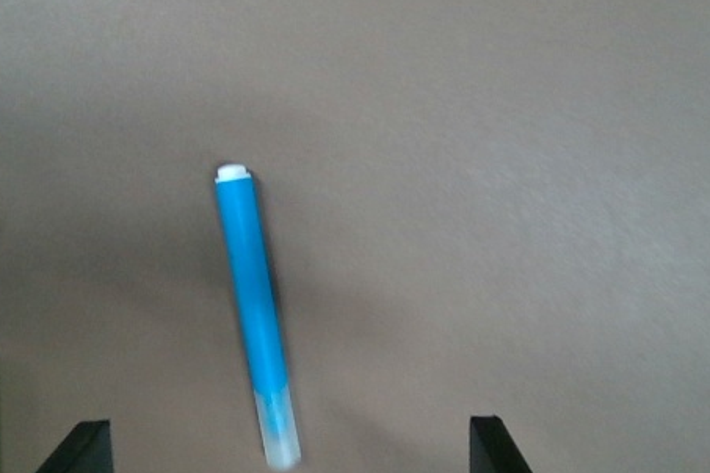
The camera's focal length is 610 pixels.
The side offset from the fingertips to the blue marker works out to 0.8 inches to the left.
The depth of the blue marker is 10.2 inches.
